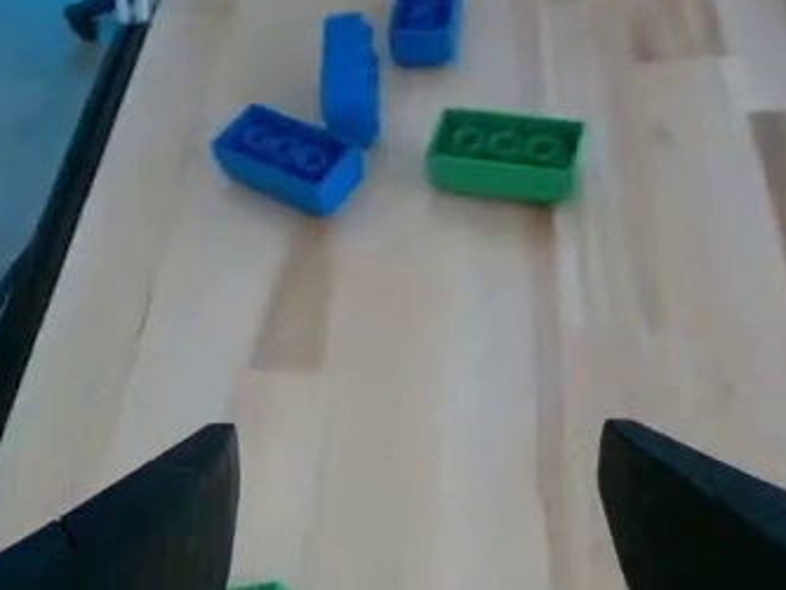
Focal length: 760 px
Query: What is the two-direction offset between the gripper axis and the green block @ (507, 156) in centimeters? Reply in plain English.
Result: Translate 5.5 centimetres to the right and 0.7 centimetres up.
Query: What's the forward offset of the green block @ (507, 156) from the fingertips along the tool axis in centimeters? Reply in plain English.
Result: 23.8 centimetres ahead.
